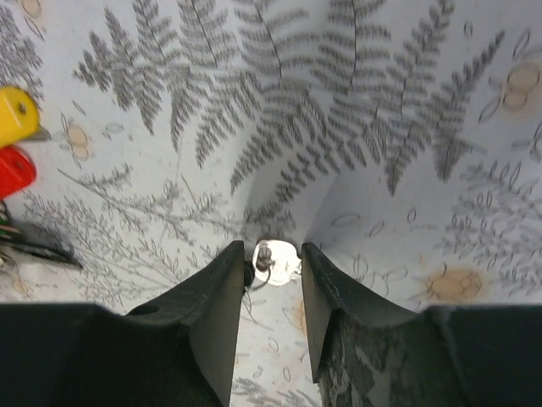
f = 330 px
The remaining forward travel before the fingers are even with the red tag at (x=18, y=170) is 3.9 cm.
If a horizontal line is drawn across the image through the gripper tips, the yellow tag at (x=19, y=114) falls above it.
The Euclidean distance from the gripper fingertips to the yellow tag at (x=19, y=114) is 13.1 cm.
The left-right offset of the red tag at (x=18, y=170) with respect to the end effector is 12.9 cm to the left.
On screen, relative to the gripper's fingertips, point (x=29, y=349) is lower.
